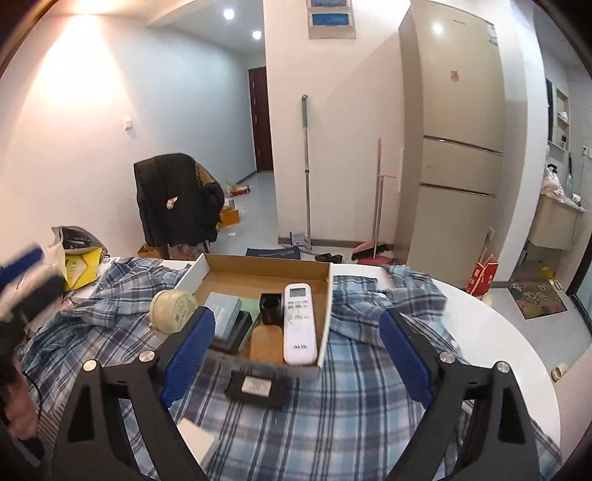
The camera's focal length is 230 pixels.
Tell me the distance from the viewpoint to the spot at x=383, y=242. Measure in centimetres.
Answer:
170.4 centimetres.
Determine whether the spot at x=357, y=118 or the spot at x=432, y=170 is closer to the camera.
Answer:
The spot at x=432, y=170.
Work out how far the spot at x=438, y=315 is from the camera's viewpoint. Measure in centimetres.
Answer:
27.8 centimetres.
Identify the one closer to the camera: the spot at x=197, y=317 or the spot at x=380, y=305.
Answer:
The spot at x=197, y=317.
